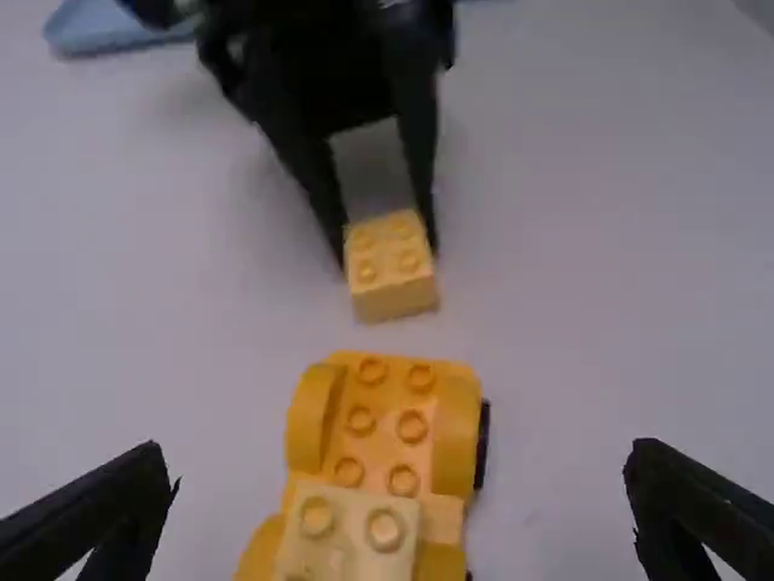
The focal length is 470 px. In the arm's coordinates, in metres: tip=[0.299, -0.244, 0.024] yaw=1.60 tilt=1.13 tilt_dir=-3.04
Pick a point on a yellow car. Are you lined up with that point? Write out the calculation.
Yellow car: pixel (388, 432)
Going straight down, the gripper lands at: (416, 500)
Offset right in the picture ≈ -0.009 m
Offset up in the picture ≈ 0.023 m
Picture right, in the arm's axes = (cos(yaw), sin(yaw)) = (cos(1.60), sin(1.60)) = (-0.029, 1.000)
Picture up, in the arm's axes = (-sin(yaw), cos(yaw)) = (-1.000, -0.029)
Move = offset right · picture right + offset up · picture up = -0.009 · (-0.029, 1.000) + 0.023 · (-1.000, -0.029) = (-0.023, -0.010) m
Goal = tip + move = (0.299, -0.244) + (-0.023, -0.010) = (0.276, -0.254) m
Length of the move = √((-0.023)² + (-0.010)²) = 0.025 m
Lined up (within 0.02 m)? 0.025 ≥ 0.02, so no
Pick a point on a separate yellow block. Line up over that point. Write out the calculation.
Separate yellow block: pixel (388, 257)
Going straight down, the gripper lands at: (416, 500)
Offset right in the picture ≈ -0.009 m
Offset up in the picture ≈ 0.092 m
Picture right, in the arm's axes = (cos(yaw), sin(yaw)) = (cos(1.60), sin(1.60)) = (-0.029, 1.000)
Picture up, in the arm's axes = (-sin(yaw), cos(yaw)) = (-1.000, -0.029)
Move = offset right · picture right + offset up · picture up = -0.009 · (-0.029, 1.000) + 0.092 · (-1.000, -0.029) = (-0.092, -0.012) m
Goal = tip + move = (0.299, -0.244) + (-0.092, -0.012) = (0.207, -0.256) m
Length of the move = √((-0.092)² + (-0.012)²) = 0.093 m
Lined up before moving (within 0.02 m)? 0.093 ≥ 0.02, so no
